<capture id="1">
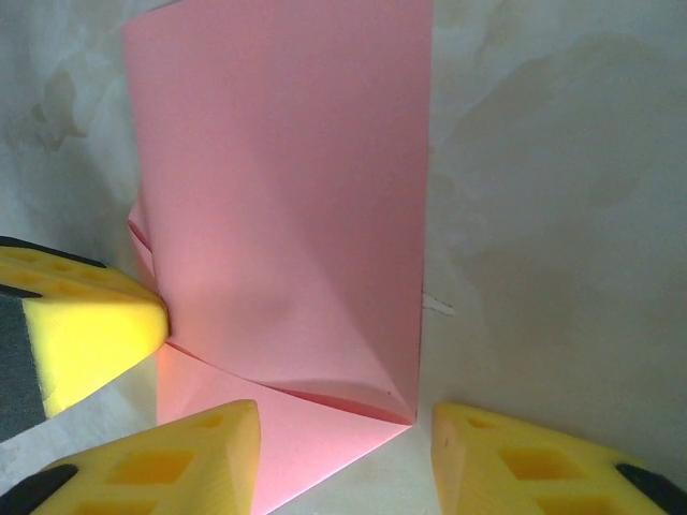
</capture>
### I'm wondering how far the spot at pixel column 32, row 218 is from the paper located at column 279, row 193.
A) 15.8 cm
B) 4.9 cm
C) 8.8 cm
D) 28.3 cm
A

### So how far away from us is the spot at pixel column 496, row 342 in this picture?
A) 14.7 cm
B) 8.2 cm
B

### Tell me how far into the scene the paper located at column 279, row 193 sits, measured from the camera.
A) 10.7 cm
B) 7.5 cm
A

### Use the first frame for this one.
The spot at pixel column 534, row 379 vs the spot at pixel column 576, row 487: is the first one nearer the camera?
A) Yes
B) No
B

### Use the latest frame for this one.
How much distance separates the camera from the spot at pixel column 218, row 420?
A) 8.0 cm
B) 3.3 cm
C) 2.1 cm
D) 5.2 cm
A

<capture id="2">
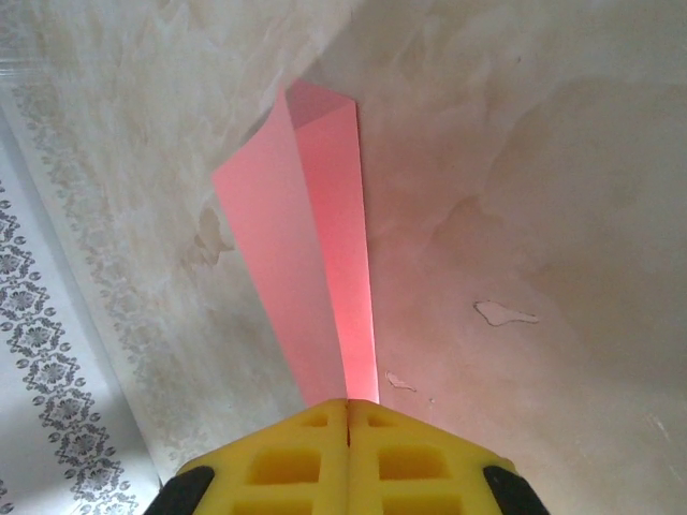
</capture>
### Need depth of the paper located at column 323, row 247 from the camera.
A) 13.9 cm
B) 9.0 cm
A

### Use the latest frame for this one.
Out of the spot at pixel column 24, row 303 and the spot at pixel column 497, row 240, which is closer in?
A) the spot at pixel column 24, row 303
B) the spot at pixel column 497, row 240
B

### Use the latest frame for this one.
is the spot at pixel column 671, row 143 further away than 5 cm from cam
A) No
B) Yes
B

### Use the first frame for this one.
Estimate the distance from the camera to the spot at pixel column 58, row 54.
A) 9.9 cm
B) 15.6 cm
B

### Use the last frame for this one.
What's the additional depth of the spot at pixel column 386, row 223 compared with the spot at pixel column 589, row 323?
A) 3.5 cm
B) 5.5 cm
A

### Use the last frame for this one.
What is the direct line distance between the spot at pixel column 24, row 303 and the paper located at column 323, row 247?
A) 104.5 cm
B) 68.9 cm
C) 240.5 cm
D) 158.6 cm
B

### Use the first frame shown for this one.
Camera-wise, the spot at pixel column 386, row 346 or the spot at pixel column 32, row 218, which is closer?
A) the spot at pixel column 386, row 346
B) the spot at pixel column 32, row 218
A

